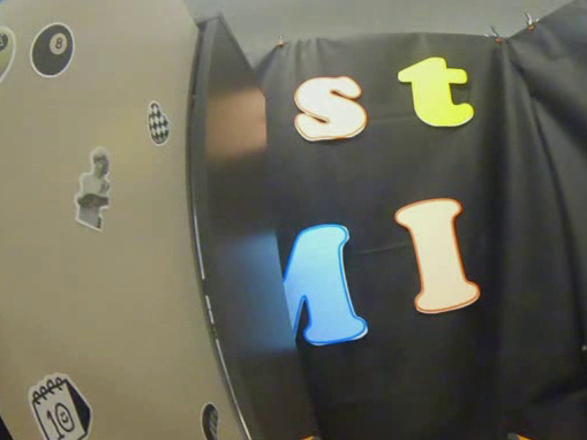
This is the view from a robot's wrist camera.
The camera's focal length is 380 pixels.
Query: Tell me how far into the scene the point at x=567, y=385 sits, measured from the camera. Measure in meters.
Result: Close to 0.676 meters.
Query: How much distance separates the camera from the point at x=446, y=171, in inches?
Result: 36.5 inches or so.
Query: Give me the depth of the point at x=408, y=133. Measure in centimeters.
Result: About 97.6 centimeters.
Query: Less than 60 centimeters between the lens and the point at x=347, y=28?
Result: no
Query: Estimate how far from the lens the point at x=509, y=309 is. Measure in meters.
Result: Somewhere near 0.802 meters.
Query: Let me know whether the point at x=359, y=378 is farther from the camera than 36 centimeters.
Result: yes
